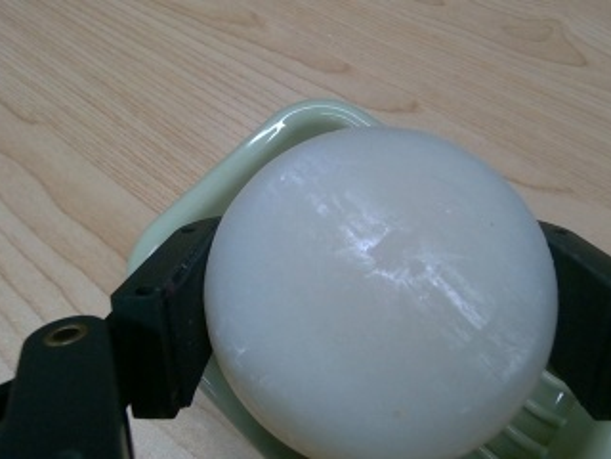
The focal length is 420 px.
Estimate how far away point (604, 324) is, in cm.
7.0
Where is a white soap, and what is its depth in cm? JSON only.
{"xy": [380, 282], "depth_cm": 6.7}
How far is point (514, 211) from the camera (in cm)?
7.5
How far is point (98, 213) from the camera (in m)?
0.148
